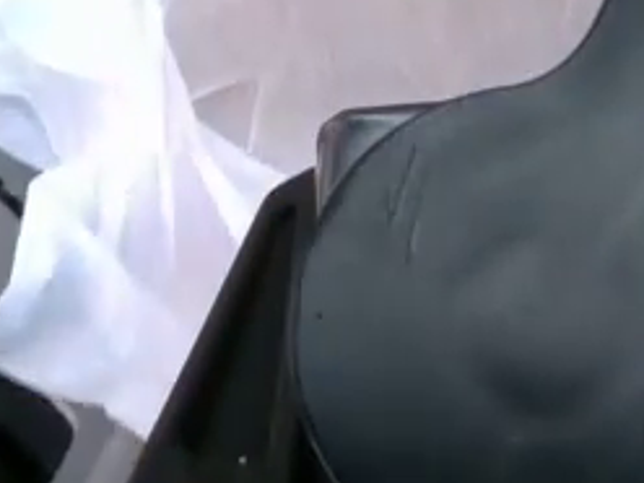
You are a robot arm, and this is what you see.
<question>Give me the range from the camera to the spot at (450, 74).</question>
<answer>The depth is 0.300 m.</answer>
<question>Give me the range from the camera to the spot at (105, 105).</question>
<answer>The depth is 0.178 m.</answer>
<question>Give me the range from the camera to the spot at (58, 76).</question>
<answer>The depth is 0.171 m.</answer>
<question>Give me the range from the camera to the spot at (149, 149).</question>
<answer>The depth is 0.183 m.</answer>
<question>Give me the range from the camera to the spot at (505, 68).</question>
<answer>The depth is 0.300 m.</answer>
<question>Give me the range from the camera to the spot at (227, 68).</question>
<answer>The depth is 0.294 m.</answer>
